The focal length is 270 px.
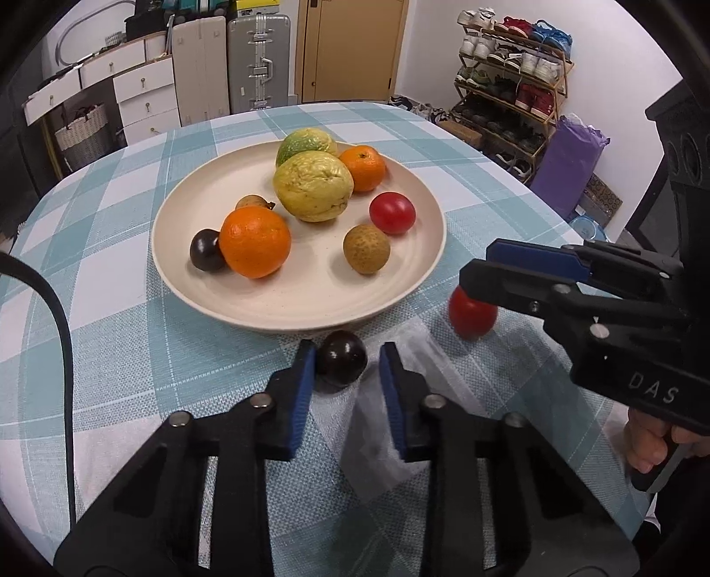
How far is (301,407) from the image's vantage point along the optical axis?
8.4cm

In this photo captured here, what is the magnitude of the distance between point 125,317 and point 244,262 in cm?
9.4

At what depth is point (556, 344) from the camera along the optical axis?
146mm

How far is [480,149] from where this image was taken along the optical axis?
136.8cm

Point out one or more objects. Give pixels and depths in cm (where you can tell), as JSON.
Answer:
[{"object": "shoe rack", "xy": [510, 89], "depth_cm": 107.2}, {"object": "cream plate", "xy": [213, 306]}, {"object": "red tomato", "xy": [392, 213], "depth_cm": 17.4}, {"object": "loose dark plum", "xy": [341, 358], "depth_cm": 11.2}, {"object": "black cable", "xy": [58, 320]}]

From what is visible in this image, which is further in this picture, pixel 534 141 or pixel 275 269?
pixel 534 141

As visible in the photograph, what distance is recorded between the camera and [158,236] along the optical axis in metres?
0.14

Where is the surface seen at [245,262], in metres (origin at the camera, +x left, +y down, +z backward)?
(0.052, -0.008, -0.132)

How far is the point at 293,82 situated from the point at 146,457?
2.29 metres

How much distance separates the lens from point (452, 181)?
0.27 meters

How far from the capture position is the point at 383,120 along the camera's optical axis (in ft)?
1.24

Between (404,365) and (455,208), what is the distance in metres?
0.16

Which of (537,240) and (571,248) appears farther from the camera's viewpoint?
(537,240)

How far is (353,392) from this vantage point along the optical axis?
4.82 inches

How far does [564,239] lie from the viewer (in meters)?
0.23

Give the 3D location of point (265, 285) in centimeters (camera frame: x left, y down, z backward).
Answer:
(4.7, 0.5, -15.2)

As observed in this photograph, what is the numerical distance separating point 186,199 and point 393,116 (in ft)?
1.20

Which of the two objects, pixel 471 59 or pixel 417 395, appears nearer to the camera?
pixel 417 395
